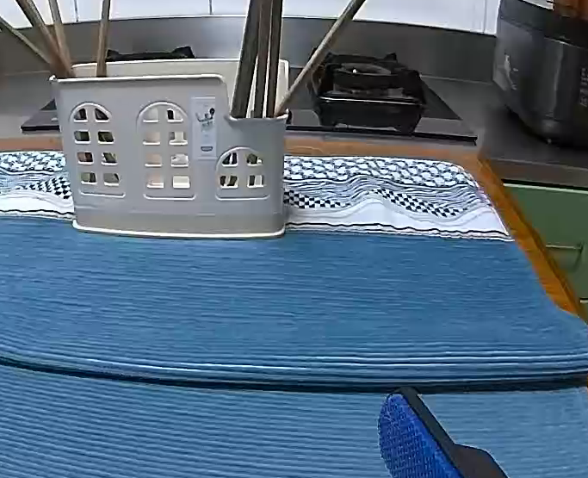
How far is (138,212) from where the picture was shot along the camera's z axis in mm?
441

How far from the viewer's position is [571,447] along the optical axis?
28.1 centimetres

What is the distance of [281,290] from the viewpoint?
0.394 meters

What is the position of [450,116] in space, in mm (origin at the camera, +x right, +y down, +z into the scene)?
(287, -214, 905)

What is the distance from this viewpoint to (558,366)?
317mm

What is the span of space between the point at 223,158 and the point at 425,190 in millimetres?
244

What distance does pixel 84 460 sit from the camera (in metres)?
0.255

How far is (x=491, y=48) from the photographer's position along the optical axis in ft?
3.826

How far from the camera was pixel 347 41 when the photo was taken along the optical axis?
1161 millimetres

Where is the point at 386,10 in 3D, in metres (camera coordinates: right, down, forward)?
(0.237, -0.523, 1.148)

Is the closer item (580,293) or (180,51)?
(580,293)

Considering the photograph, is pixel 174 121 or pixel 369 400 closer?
pixel 369 400

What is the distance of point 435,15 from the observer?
115.2 cm

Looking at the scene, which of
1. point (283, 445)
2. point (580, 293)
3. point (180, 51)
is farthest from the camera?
point (180, 51)

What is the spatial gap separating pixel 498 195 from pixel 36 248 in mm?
496

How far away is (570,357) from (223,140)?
30.4 cm

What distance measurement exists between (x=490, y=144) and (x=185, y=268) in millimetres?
599

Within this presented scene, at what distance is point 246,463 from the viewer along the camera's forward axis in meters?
0.266

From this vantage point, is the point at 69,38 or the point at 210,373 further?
the point at 69,38

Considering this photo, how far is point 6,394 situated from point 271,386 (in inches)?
6.63

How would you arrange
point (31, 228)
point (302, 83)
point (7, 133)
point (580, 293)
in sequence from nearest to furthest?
point (302, 83)
point (31, 228)
point (7, 133)
point (580, 293)

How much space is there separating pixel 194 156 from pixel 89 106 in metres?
0.095

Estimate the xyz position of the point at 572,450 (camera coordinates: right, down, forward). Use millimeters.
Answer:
(180, 125, 279)
